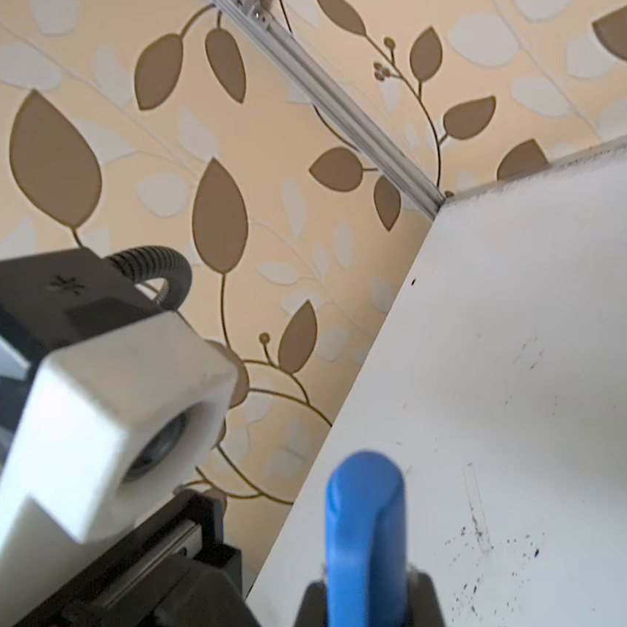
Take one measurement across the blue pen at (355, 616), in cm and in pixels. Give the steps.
Physical span ≈ 1.2 cm
Edges: (327, 617), (406, 616)
Apparent span = √((406 − 327)² + (617 − 616)²) = 79 px
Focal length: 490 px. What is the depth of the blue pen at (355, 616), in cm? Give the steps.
Distance = focal length × physical span ÷ apparent span = 490 × 1.2 ÷ 79 = 7.4 cm
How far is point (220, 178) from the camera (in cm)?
72.2
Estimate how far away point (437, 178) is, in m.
0.85
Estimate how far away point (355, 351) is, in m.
0.83
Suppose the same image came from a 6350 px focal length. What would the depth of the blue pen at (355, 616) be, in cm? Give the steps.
Distance = focal length × physical span ÷ apparent span = 6350 × 1.2 ÷ 79 = 96.5 cm
